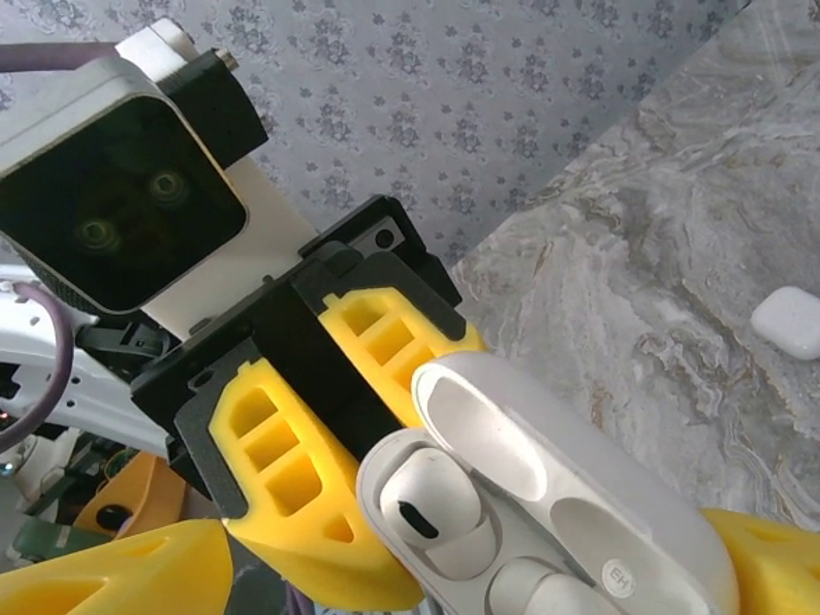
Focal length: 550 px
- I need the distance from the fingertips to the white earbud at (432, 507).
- about 0.011 m
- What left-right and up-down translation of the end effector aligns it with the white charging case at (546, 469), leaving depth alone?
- 0.013 m to the right, then 0.021 m up
